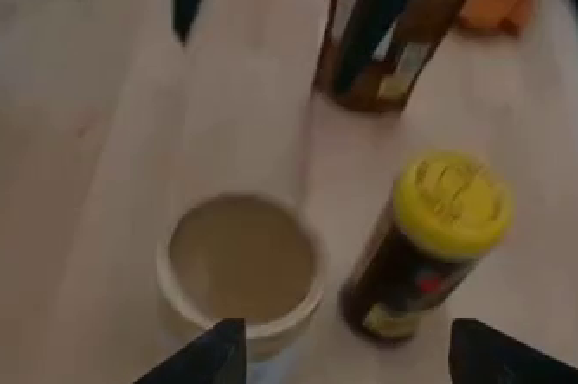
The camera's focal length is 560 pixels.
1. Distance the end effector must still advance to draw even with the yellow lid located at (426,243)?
About 11.6 centimetres.
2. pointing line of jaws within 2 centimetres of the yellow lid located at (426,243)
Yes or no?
No.
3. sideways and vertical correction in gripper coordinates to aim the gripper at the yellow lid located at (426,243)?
Right by 4.0 centimetres, down by 2.0 centimetres.
